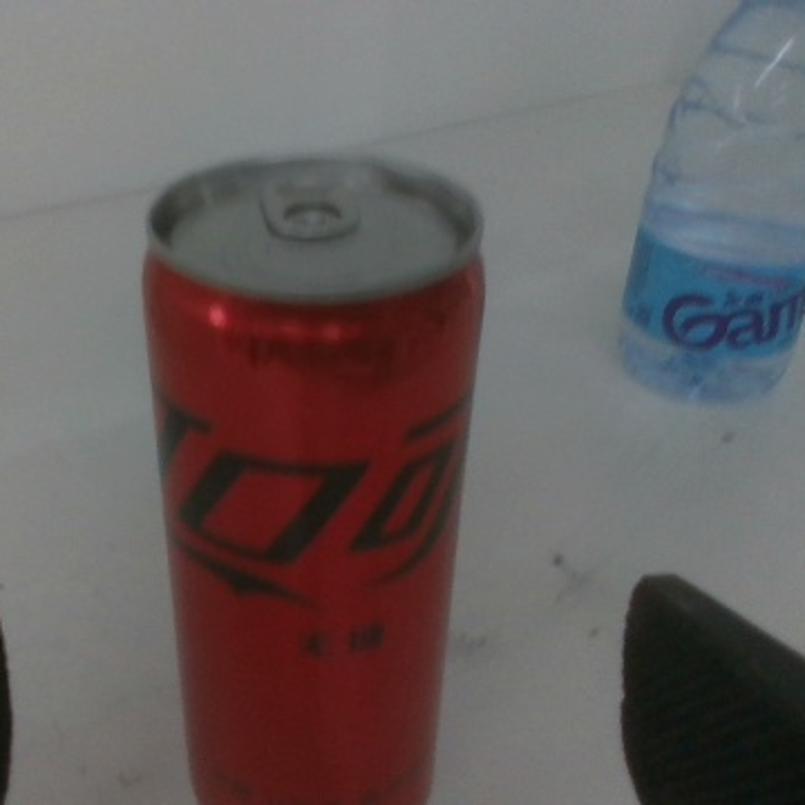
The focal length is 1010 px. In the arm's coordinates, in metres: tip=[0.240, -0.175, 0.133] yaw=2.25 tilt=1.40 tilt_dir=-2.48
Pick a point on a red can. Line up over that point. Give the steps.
Red can: at (314, 287)
Going straight down, the gripper lands: below the image
Gap right in the image ≈ 0.000 m
Gap up in the image ≈ 0.046 m
Image right, in the arm's axes = (cos(yaw), sin(yaw)) = (cos(2.25), sin(2.25)) = (-0.628, 0.778)
Image up, in the arm's axes = (-sin(yaw), cos(yaw)) = (-0.778, -0.628)
Move = gap right · image right + gap up · image up = 0.000 · (-0.628, 0.778) + 0.046 · (-0.778, -0.628) = (-0.036, -0.029) m
Target = tip + move = (0.240, -0.175) + (-0.036, -0.029) = (0.204, -0.204) m
Length of the move = √((-0.036)² + (-0.029)²) = 0.046 m
Lined up before the move (within 0.02 m)? 0.046 ≥ 0.02, so no
